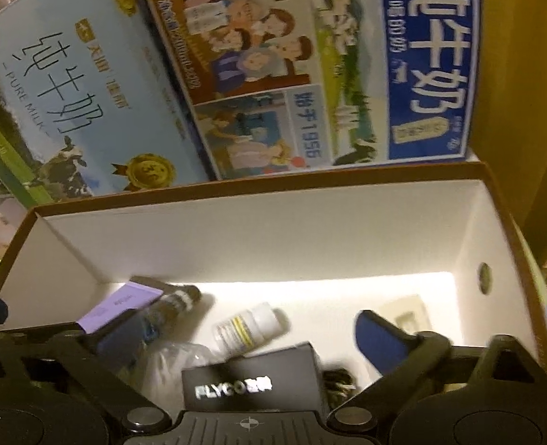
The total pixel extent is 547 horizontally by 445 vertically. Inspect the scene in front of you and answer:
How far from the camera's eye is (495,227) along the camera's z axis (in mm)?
175

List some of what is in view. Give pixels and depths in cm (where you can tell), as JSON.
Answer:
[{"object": "tube", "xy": [122, 304]}, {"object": "black FLYCO carton", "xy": [254, 384], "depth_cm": 17.7}, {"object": "box", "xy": [250, 188], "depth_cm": 21.5}, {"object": "clear plastic bag", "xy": [174, 361]}, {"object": "bottle", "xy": [250, 325], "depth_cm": 24.7}]

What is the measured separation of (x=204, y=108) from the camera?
0.313m

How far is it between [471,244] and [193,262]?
212 millimetres

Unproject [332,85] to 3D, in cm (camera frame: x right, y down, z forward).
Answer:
(5.3, -12.1, 29.3)

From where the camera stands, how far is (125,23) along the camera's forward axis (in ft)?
0.694

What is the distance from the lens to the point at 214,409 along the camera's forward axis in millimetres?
174

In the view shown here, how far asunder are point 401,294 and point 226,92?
0.747 feet

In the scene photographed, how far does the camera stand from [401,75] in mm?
280

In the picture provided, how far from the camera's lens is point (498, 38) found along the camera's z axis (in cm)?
33.7

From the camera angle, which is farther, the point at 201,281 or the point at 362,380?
the point at 201,281

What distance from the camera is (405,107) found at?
1.001 feet

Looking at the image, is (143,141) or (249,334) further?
(143,141)

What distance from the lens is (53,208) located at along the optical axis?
24.7 cm

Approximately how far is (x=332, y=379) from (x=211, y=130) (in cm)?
24.7

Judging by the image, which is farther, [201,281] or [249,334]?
[201,281]

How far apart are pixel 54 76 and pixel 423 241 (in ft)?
1.014

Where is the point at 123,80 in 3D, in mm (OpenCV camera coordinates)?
(-116, -111, 243)
